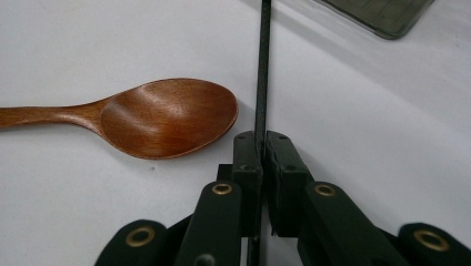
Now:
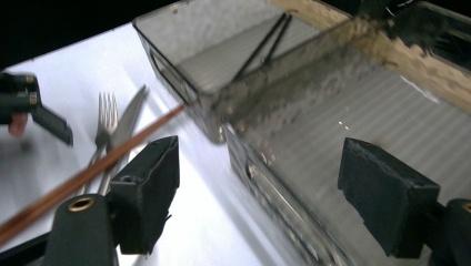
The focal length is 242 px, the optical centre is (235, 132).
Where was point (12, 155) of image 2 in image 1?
out of view
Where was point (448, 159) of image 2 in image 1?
out of view
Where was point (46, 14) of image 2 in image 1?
out of view
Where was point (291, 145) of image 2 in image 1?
out of view
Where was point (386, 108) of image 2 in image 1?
out of view
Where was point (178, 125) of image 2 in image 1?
out of view
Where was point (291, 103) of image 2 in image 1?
out of view
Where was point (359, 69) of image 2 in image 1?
out of view
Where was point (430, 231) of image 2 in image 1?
on the gripper
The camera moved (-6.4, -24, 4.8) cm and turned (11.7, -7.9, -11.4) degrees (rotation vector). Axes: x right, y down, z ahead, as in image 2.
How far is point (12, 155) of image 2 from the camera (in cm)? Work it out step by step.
Same point in image 1: out of view, so can't triangulate
Estimated depth: about 26.7 cm
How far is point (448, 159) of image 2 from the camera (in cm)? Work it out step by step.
Same point in image 1: out of view, so can't triangulate
Estimated depth: about 22.8 cm
